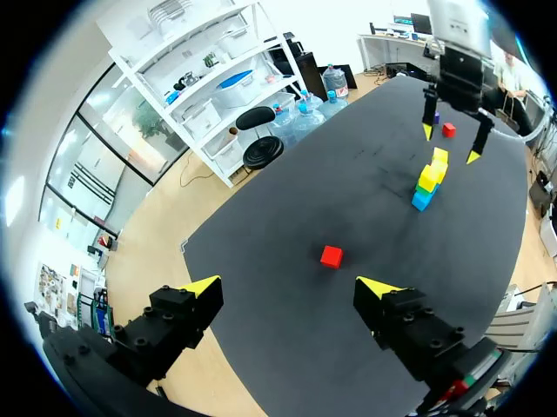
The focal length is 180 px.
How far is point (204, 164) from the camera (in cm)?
220.8
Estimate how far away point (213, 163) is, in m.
1.472
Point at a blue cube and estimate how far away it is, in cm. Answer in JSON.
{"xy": [420, 201], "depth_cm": 28.1}
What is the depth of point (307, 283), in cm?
32.1
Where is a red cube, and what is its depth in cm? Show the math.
Position in the image: (332, 256)
Edges: (329, 267), (334, 246)
Apparent span = √((334 − 329)² + (267 − 246)²) = 22 px
Physical span ≈ 3.6 cm
Depth = focal length × physical span / apparent span = 180 × 3.6 / 22 = 29.5 cm
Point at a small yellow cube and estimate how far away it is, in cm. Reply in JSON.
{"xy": [438, 165], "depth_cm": 23.4}
